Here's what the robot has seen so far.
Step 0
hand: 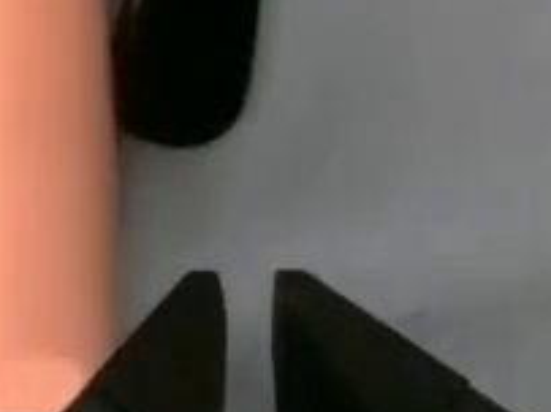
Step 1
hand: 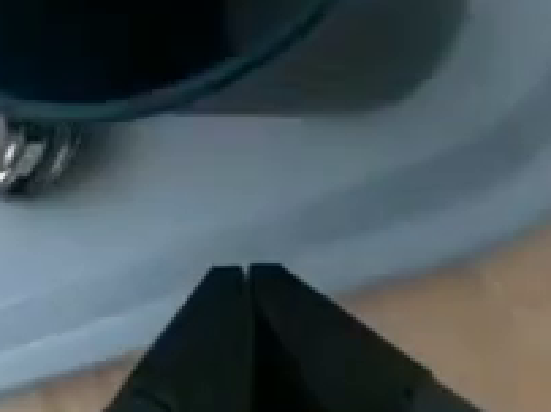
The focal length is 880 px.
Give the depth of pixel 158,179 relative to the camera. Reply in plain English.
From where the picture was taken, pixel 158,179 is about 21.1 cm away.
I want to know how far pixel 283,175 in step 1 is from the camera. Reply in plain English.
Relative to the camera, pixel 283,175 in step 1 sits at a depth of 20.0 cm.
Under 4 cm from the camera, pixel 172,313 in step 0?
No
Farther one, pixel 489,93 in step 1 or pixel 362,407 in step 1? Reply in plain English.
Comparing pixel 489,93 in step 1 with pixel 362,407 in step 1, the object at greater depth is pixel 489,93 in step 1.
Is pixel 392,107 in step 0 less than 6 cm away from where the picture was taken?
No
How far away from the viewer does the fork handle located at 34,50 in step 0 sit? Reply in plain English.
The fork handle located at 34,50 in step 0 appears at a camera distance of 9.2 cm.
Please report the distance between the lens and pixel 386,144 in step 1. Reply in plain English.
Seen from the camera, pixel 386,144 in step 1 lies at a depth of 19.3 cm.
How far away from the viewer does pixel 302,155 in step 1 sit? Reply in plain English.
The depth of pixel 302,155 in step 1 is 19.9 cm.
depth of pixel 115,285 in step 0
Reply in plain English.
In camera coordinates, pixel 115,285 in step 0 has a depth of 11.0 cm.
